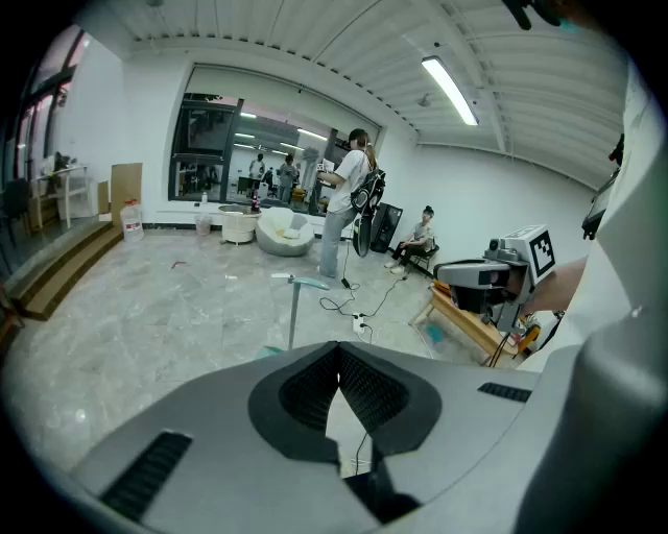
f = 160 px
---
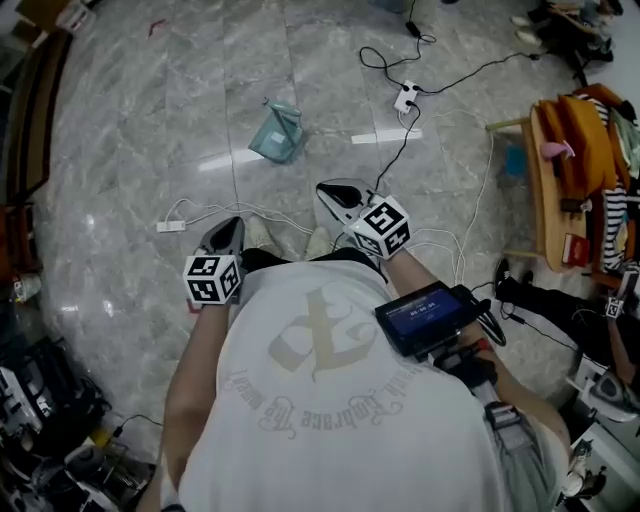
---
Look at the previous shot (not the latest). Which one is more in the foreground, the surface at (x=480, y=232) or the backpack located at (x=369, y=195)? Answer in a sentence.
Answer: The nearer to the camera, of the surface at (x=480, y=232) and the backpack located at (x=369, y=195), is the backpack located at (x=369, y=195).
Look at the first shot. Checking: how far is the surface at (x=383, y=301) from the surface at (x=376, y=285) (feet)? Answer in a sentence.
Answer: A string stretched from the surface at (x=383, y=301) to the surface at (x=376, y=285) would measure 1.0 ft.
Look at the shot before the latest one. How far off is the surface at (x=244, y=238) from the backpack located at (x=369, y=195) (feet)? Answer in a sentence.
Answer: The estimated distance from the surface at (x=244, y=238) to the backpack located at (x=369, y=195) is 5.5 ft.
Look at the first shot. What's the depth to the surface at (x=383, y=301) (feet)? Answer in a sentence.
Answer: The image puts the surface at (x=383, y=301) at a depth of 5.7 ft.
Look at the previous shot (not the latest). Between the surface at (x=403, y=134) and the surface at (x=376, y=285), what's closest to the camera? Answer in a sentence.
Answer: Measured from the camera, the closer of the surface at (x=403, y=134) and the surface at (x=376, y=285) is the surface at (x=376, y=285).
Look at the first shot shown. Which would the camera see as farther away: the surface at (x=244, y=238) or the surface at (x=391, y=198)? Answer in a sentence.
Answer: Of the surface at (x=244, y=238) and the surface at (x=391, y=198), the more distant from the viewpoint is the surface at (x=391, y=198).
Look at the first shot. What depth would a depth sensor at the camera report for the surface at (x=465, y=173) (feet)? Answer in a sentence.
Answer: The surface at (x=465, y=173) has a depth from the camera of 7.1 ft.
